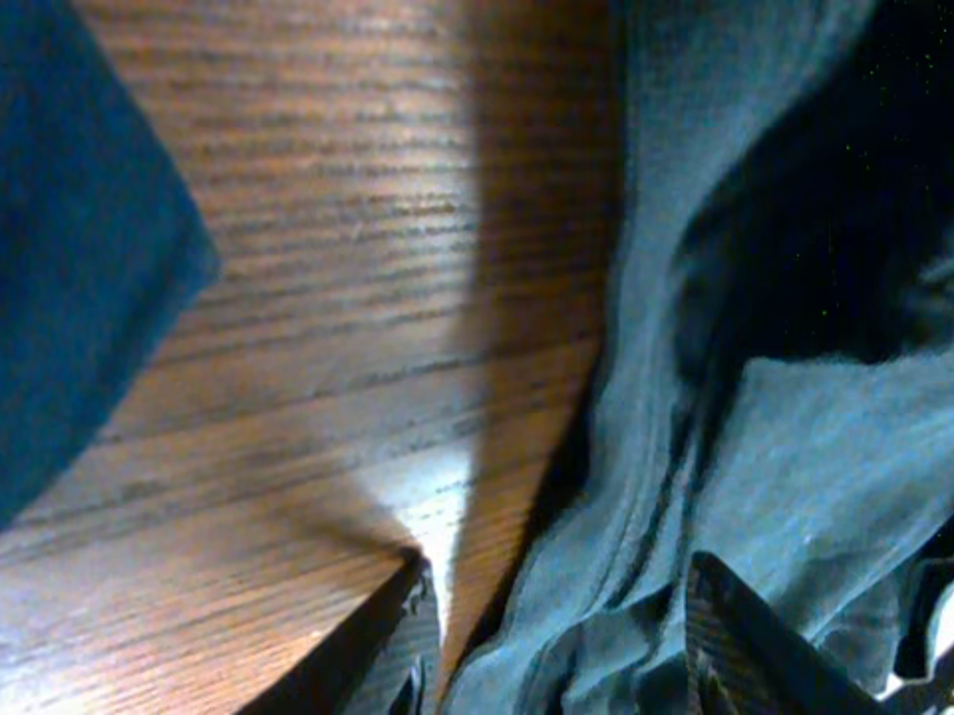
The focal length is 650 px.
Question: Left or right of the claw is the dark cloth at <68, 249>?
(a) left
(b) right
Answer: (a) left

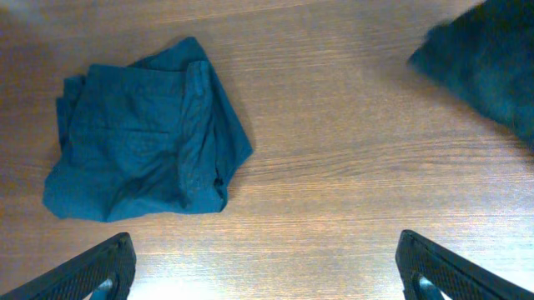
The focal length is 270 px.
Question: Left or right of the claw is the navy garment at <156, 148>?
(a) right
(b) left
Answer: (b) left

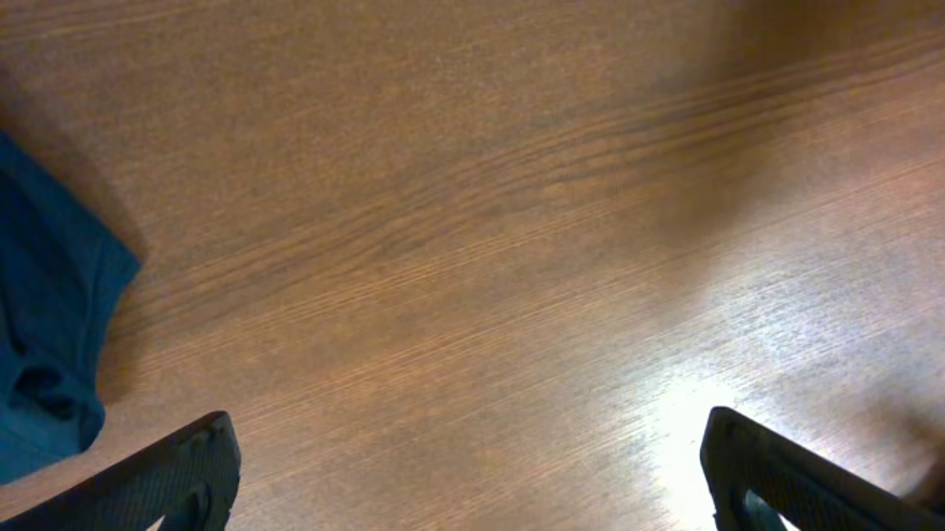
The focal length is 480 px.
Question: Left or right of the claw is the navy garment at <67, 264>?
(a) right
(b) left
Answer: (b) left

